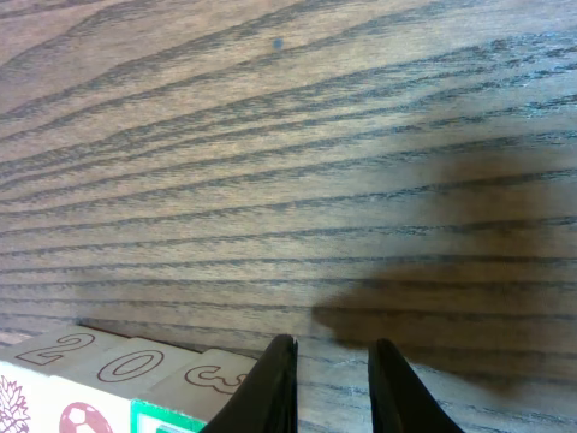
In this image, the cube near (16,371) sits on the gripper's left.
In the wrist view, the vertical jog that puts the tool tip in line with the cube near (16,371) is sixteen millimetres down.
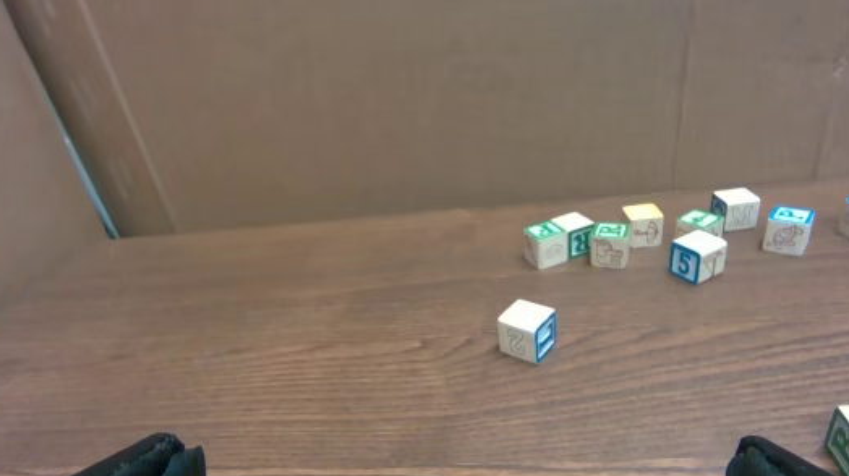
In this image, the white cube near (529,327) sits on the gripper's right.
